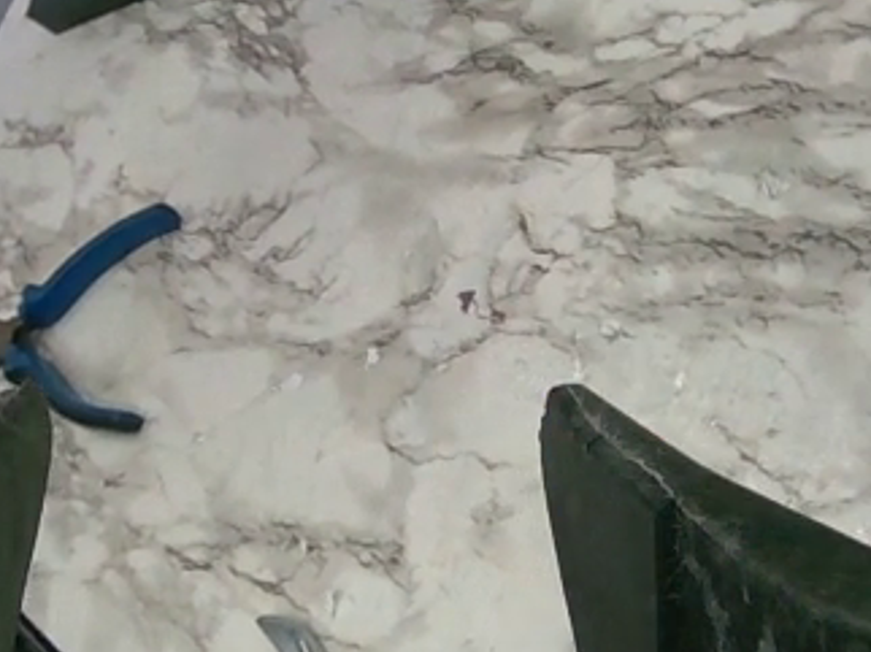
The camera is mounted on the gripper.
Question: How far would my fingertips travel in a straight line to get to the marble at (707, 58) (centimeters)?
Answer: 27.5 cm.

